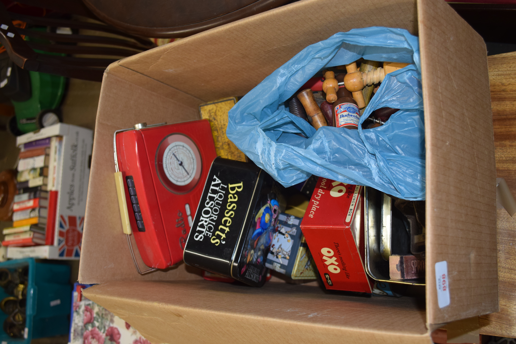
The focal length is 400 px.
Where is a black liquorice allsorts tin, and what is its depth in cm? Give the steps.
Location: (234, 221)
Edges: (224, 275), (246, 162)
Size in the image = √((246 - 224)² + (275 - 162)²) = 115 px
Physical size ≈ 19.9 cm
Distance = focal length × physical size / size in the image = 400 × 19.9 / 115 = 69.2 cm
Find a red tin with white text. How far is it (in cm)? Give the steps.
Location: (337, 235)
Edges: (326, 178), (346, 290)
Size in the image = √((346 - 326)² + (290 - 178)²) = 114 px
Physical size ≈ 17.4 cm
Distance = focal length × physical size / size in the image = 400 × 17.4 / 114 = 61.1 cm
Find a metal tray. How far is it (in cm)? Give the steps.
Location: (375, 237)
Edges: (371, 187), (388, 281)
Size in the image = √((388 - 371)² + (281 - 187)²) = 96 px
Physical size ≈ 14.7 cm
Distance = focal length × physical size / size in the image = 400 × 14.7 / 96 = 61.2 cm
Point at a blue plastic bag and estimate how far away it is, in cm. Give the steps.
Location: (335, 145)
Edges: (226, 132), (421, 109)
Size in the image = √((421 - 226)² + (132 - 109)²) = 196 px
Physical size ≈ 28.3 cm
Distance = focal length × physical size / size in the image = 400 × 28.3 / 196 = 57.8 cm
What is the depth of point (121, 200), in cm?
70.2
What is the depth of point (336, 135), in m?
0.581
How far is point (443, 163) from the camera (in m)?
0.456
